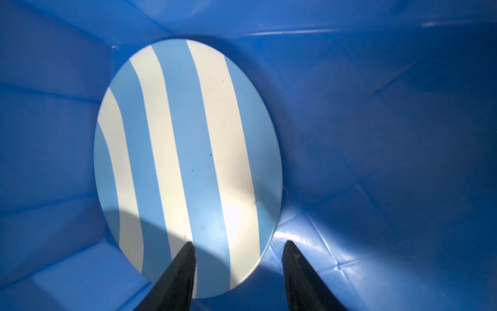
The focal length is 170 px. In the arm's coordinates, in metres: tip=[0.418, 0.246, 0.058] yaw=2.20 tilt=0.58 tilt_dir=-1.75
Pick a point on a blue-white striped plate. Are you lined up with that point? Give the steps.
Blue-white striped plate: at (187, 154)
Spot straight below the gripper: (255, 224)
Error right in the image ≈ -0.061 m
Error up in the image ≈ 0.045 m
Image right, in the arm's axes = (cos(yaw), sin(yaw)) = (cos(2.20), sin(2.20)) = (-0.589, 0.808)
Image up, in the arm's axes = (-sin(yaw), cos(yaw)) = (-0.808, -0.589)
Move = error right * image right + error up * image up = -0.061 * (-0.589, 0.808) + 0.045 * (-0.808, -0.589) = (0.000, -0.076) m
Goal = tip + move = (0.418, 0.246) + (0.000, -0.076) = (0.418, 0.170) m
Distance to move = sqrt(0.000^2 + (-0.076)^2) = 0.076 m
Lined up (within 0.02 m)? 0.076 >= 0.02, so no
